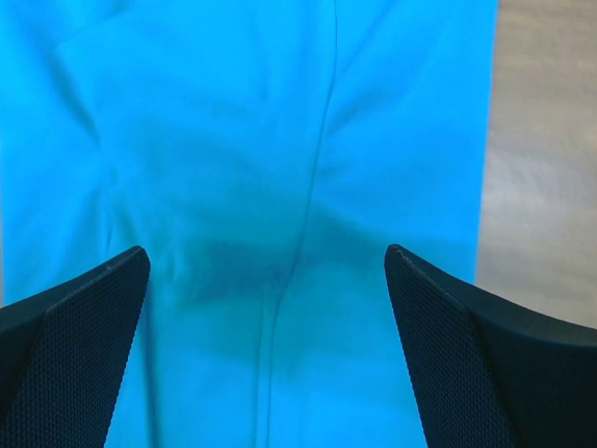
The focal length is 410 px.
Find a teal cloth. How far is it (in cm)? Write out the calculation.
Pixel: (258, 116)
Edges: (0, 198), (479, 198)
Size in pixels = 479 - 0 = 479 px
Real size ~ 24.2 cm
Distance from the camera = focal length * real size / size in pixels = 410 * 24.2 / 479 = 20.7 cm
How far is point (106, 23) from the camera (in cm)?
19.9
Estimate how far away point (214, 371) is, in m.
0.205
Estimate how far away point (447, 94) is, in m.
0.181
